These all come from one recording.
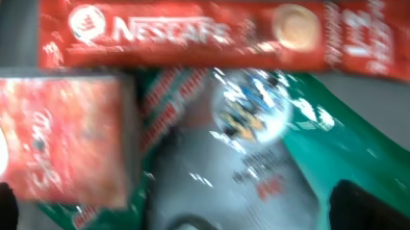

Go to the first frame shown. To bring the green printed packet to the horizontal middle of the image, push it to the left.
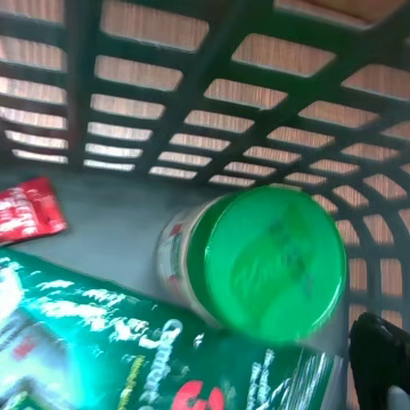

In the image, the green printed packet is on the left.
